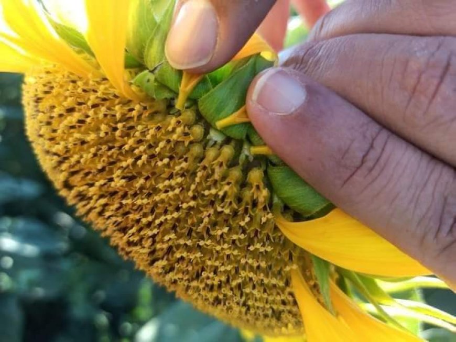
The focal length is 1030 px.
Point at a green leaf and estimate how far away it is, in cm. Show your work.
Pixel: (230, 98)
Endpoints: (215, 126), (256, 56)
Span in the image = √((256 − 215)² + (126 − 56)²) = 81 px
Real span ≈ 1.8 cm
Depth = focal length × real span / span in the image = 1030 × 1.8 / 81 = 22.9 cm
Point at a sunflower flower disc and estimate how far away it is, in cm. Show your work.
Pixel: (166, 197)
Endpoints: (28, 76), (300, 319)
Span in the image = √((300 − 28)² + (319 − 76)²) = 365 px
Real span ≈ 9.1 cm
Depth = focal length × real span / span in the image = 1030 × 9.1 / 365 = 25.7 cm
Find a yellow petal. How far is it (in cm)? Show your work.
Pixel: (350, 245)
Endpoints: (275, 218), (430, 273)
Span in the image = √((430 − 275)² + (273 − 218)²) = 164 px
Real span ≈ 3.8 cm
Depth = focal length × real span / span in the image = 1030 × 3.8 / 164 = 23.9 cm
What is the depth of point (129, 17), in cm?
23.7
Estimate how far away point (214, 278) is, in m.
0.263
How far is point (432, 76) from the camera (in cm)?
22.2
